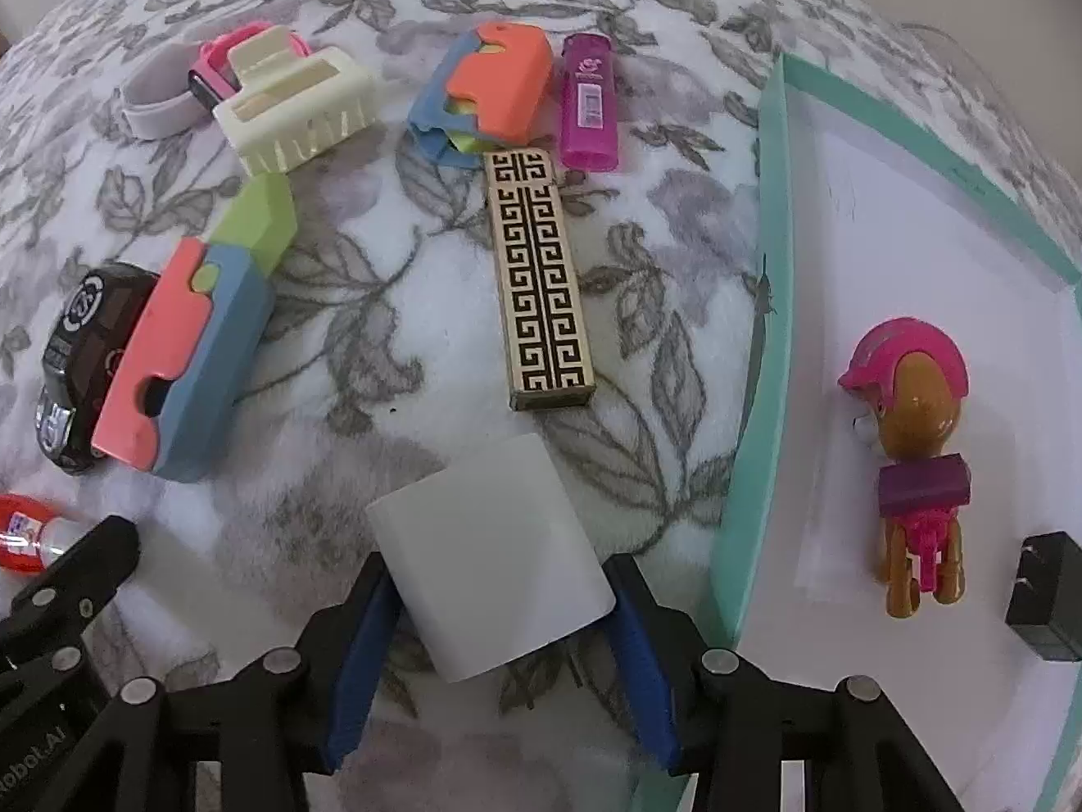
**Which direction, right or left, gets the white block at (492, 564) over to the toy dog at (911, 375)?**
Right.

**The toy dog at (911, 375) doesn't move. Which direction in the frame, up or down, does the white block at (492, 564) have to travel to reach it?**
Up.

**I need to know whether the white block at (492, 564) is too wide for fingers that open to 2 cm. Is it?**
Yep.

